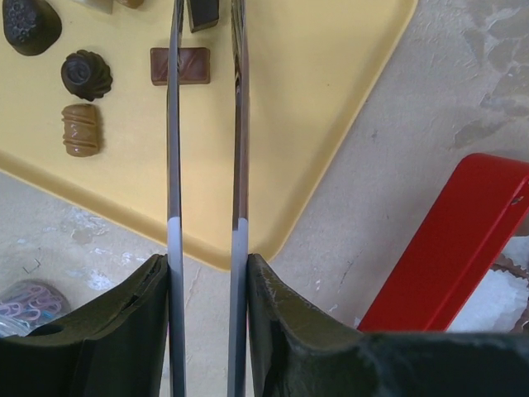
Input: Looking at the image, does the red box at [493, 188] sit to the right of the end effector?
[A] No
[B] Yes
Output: B
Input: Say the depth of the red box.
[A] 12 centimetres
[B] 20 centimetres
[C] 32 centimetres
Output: B
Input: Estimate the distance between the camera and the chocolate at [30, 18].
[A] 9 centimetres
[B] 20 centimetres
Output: B
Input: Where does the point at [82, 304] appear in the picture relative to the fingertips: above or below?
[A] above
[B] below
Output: B
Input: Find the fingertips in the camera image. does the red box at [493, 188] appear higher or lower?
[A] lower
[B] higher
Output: B
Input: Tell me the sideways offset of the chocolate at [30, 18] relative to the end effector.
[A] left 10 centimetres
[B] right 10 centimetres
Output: A
